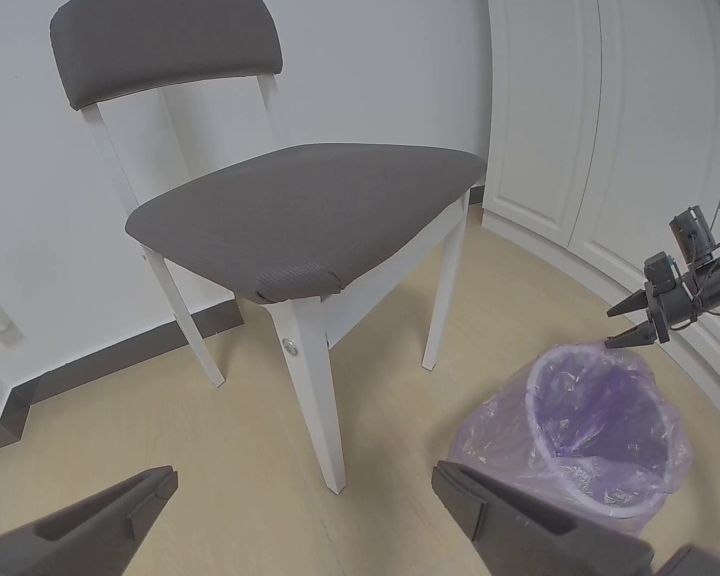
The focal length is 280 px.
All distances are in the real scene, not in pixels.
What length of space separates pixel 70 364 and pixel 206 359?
0.48 meters

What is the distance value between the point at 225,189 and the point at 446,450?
544mm

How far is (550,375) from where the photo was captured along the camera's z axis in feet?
1.04

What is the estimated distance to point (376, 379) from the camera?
59.8cm

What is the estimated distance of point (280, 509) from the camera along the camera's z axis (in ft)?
1.19

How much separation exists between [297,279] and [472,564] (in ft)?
1.63

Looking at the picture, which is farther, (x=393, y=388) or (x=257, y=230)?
(x=393, y=388)

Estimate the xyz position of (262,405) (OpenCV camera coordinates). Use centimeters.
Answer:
(-20.2, 24.9, 53.7)

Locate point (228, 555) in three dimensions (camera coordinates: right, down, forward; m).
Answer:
(-0.190, 0.425, 0.287)

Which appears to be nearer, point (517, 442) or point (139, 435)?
point (517, 442)

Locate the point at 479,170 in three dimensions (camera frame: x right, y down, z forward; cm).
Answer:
(15.3, -14.9, 34.4)

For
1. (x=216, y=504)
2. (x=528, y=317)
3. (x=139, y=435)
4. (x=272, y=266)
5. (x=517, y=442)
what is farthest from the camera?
(x=528, y=317)

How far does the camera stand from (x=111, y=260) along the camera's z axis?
0.48m

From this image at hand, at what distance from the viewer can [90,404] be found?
1.607 feet

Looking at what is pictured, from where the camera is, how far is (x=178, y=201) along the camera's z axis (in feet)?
0.93

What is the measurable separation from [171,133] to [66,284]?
43.1 centimetres

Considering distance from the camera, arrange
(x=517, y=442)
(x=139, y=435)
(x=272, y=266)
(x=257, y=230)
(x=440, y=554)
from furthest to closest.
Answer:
(x=139, y=435) → (x=440, y=554) → (x=517, y=442) → (x=257, y=230) → (x=272, y=266)

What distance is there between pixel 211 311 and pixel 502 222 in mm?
1133

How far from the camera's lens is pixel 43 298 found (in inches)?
16.07

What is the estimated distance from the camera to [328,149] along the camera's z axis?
42.2 centimetres

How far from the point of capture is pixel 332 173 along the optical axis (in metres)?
0.29

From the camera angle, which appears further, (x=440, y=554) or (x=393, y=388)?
(x=393, y=388)

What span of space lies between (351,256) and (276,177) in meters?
0.20
